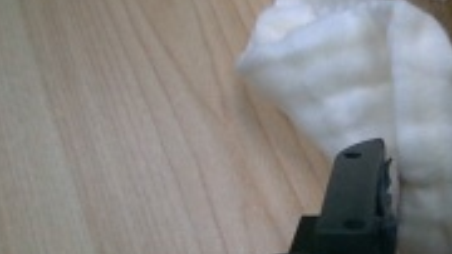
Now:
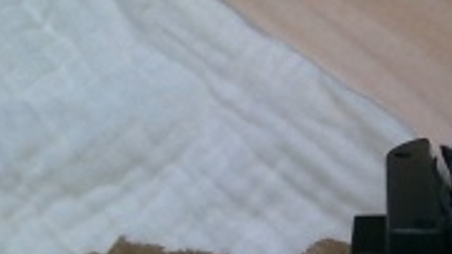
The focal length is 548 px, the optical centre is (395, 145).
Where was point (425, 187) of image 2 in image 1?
on the gripper
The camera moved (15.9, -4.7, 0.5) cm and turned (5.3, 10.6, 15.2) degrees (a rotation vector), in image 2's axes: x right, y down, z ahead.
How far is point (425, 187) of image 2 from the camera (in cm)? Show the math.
In image 1: it moves with the camera, so can't triangulate
Estimated depth ≈ 8.8 cm
